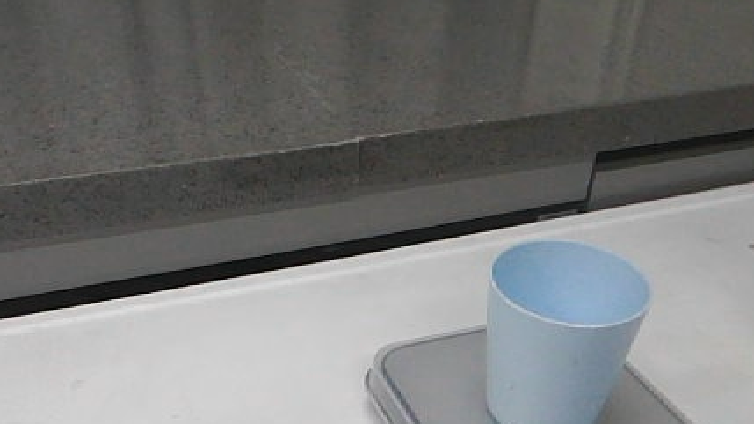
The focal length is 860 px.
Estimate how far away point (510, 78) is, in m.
0.70
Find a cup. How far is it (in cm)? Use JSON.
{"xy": [566, 307], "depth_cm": 44.2}
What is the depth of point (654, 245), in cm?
67.8
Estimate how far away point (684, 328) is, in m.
0.58
